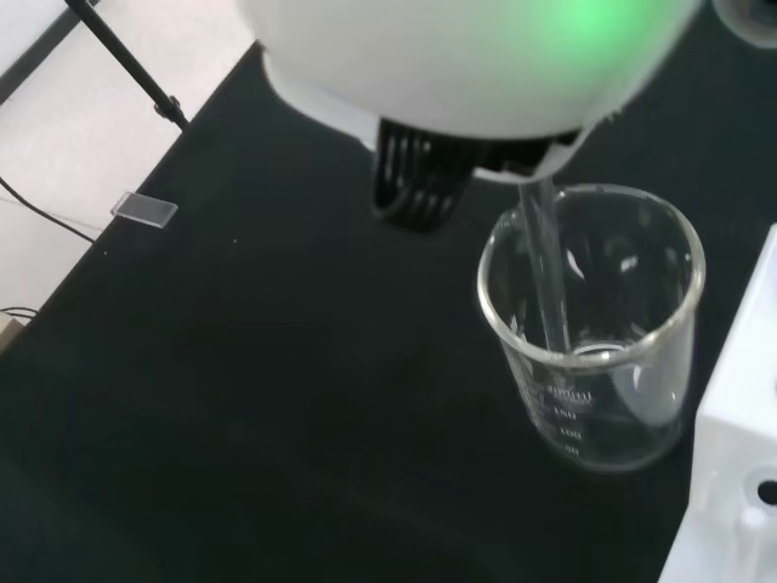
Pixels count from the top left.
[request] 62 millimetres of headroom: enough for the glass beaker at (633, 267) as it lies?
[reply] nope
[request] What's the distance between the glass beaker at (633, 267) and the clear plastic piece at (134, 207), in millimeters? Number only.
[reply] 326
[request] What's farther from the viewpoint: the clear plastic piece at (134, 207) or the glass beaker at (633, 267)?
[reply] clear plastic piece
